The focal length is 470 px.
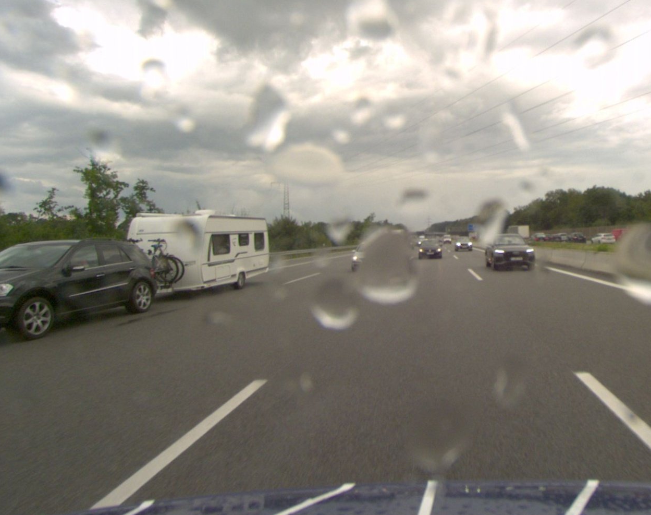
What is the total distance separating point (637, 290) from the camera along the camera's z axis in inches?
457

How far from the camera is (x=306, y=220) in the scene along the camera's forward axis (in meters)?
73.0

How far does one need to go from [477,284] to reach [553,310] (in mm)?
5940

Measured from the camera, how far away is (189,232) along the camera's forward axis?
49.5ft

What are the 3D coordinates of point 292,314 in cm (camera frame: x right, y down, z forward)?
(-61, 129, 1142)

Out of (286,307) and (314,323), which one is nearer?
(314,323)

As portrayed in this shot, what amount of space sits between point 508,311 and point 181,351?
629 centimetres

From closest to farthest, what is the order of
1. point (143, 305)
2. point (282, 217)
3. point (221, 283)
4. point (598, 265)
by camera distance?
point (143, 305), point (221, 283), point (598, 265), point (282, 217)

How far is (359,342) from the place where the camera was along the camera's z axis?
7860mm

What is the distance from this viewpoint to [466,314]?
979 cm

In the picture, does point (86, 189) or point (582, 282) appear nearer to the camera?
point (582, 282)

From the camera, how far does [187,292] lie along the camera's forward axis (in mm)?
14780

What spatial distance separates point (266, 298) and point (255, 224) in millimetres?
4341

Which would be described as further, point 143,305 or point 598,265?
point 598,265

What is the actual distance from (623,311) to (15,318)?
11065mm

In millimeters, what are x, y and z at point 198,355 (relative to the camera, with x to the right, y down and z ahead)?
(-1756, 1453, 7758)

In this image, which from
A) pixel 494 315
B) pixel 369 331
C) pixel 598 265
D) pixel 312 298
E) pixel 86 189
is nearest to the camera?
pixel 369 331

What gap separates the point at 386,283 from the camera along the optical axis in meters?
17.5

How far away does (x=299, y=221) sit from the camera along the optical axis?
70.8 meters

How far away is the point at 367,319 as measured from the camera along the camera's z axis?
9.97m

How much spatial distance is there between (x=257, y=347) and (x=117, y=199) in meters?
40.7

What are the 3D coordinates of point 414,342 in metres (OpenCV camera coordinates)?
(1.45, 1.34, 7.37)

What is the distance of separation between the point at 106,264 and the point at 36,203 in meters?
39.9
